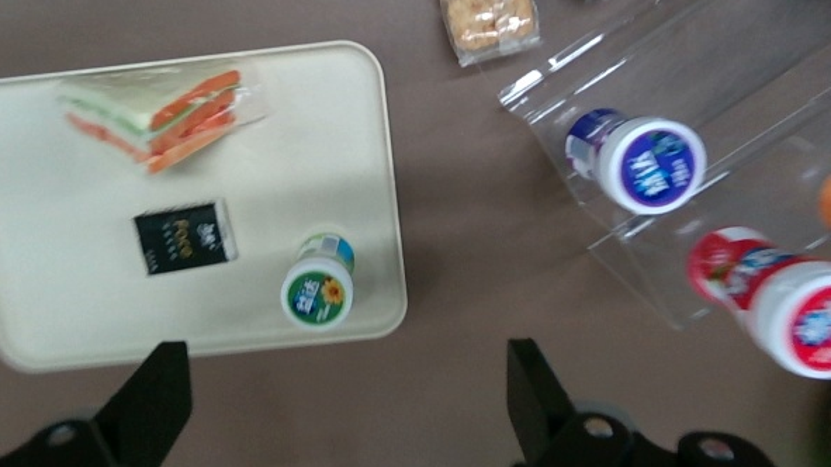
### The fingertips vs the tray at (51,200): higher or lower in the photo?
lower

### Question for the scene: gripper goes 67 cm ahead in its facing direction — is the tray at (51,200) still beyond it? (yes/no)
no

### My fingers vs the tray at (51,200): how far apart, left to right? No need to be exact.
29 cm to the left

